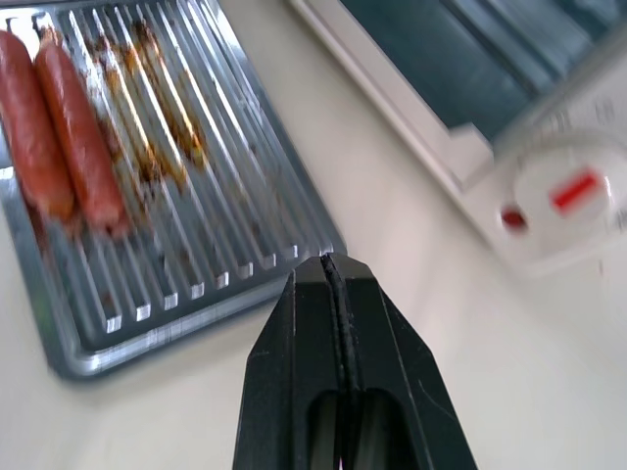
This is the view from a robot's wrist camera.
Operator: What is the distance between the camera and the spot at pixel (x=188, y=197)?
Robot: 197 millimeters
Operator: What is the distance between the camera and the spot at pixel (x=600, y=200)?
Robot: 146 millimeters
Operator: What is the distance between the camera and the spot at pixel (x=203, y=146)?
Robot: 211 millimeters
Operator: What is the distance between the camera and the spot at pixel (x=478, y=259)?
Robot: 214 millimeters
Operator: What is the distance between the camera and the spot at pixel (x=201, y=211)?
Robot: 196 millimeters
